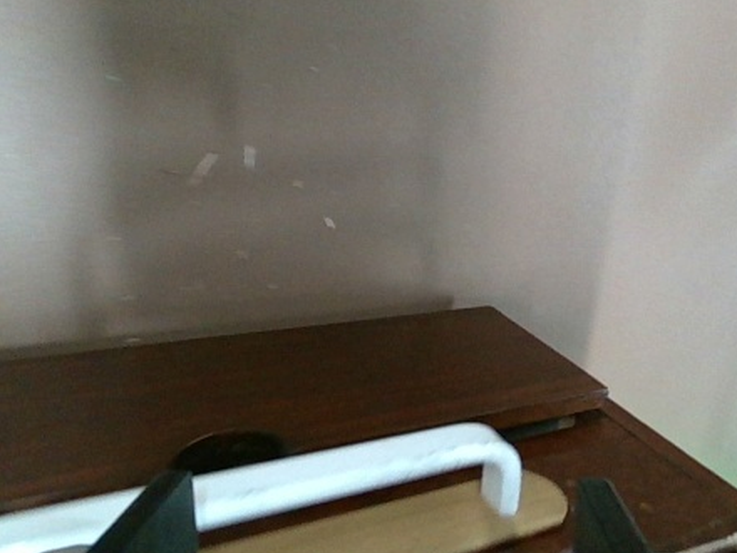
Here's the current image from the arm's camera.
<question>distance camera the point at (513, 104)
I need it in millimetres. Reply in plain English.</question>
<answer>Seen from the camera, the point at (513, 104) lies at a depth of 337 millimetres.</answer>
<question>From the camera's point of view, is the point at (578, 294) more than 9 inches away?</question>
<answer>Yes.</answer>
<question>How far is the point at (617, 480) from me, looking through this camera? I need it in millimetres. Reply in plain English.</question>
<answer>From the viewpoint of this photo, the point at (617, 480) is 229 millimetres away.</answer>
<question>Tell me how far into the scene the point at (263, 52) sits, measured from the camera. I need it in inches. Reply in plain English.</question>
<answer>The camera sees the point at (263, 52) at a depth of 11.2 inches.</answer>
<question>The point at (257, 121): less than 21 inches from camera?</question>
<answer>Yes.</answer>
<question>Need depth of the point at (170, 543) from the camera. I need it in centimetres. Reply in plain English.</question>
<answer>The distance between the lens and the point at (170, 543) is 13.2 centimetres.</answer>
